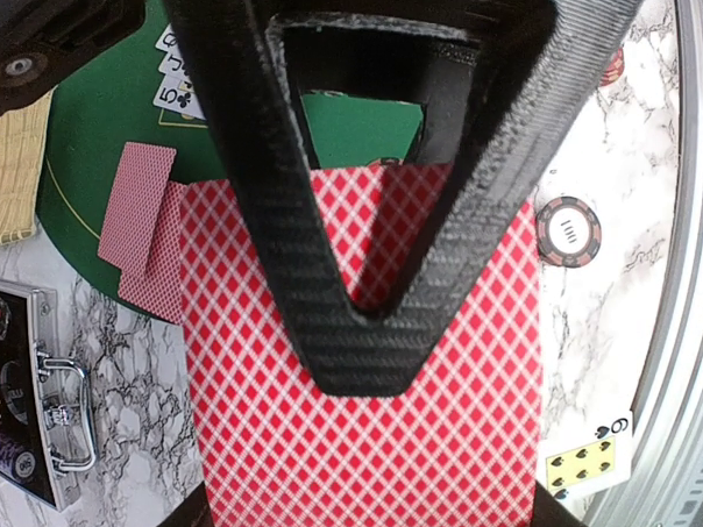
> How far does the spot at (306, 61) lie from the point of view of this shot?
That's 8.5 centimetres.
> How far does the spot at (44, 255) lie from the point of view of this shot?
That's 26.6 centimetres.
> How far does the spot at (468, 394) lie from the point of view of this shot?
That's 5.7 centimetres.
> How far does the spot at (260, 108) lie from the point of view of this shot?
That's 4.2 centimetres.
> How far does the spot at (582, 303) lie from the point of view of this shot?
That's 22.0 centimetres.
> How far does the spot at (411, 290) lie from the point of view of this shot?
That's 5.3 centimetres.
